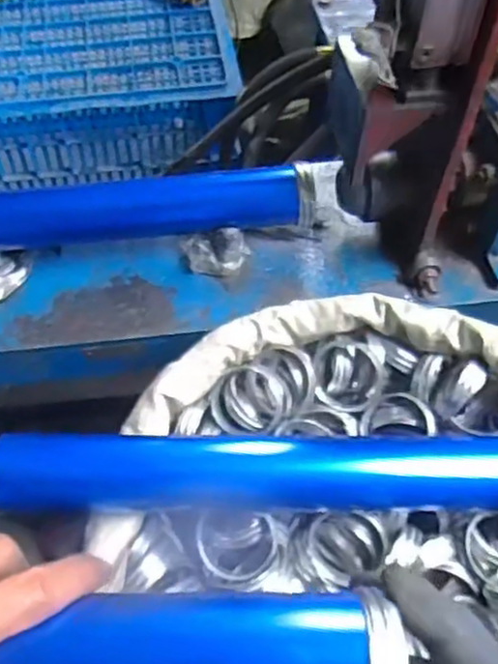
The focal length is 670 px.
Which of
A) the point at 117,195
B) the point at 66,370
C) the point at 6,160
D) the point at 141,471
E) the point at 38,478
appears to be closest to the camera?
the point at 38,478

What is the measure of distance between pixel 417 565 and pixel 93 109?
77.0cm

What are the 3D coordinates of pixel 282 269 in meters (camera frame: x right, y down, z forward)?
(0.031, -0.058, 0.621)

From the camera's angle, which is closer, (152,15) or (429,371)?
(429,371)

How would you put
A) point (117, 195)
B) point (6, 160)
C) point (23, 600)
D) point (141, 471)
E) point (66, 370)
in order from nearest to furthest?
point (23, 600), point (141, 471), point (66, 370), point (117, 195), point (6, 160)

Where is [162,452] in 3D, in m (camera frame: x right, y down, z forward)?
(-0.066, 0.093, 0.521)

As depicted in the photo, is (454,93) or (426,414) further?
(426,414)

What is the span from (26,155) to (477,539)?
2.729ft

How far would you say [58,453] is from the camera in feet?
1.553

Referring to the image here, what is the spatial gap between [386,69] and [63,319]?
331 mm

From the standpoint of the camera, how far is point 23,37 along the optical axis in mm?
1018

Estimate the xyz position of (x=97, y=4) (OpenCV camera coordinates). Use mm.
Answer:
(-250, -539, 1074)

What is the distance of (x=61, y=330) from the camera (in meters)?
0.575

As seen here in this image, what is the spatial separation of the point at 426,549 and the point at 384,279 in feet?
0.785

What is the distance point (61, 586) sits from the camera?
291 millimetres

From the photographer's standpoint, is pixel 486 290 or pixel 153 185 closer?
pixel 486 290

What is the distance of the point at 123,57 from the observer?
1.013m

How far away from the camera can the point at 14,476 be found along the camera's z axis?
451mm

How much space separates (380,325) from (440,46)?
0.709 ft

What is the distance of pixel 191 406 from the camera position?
529 millimetres

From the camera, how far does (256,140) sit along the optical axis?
85.4 cm

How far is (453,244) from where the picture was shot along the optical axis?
633mm

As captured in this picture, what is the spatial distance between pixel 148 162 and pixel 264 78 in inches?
10.81
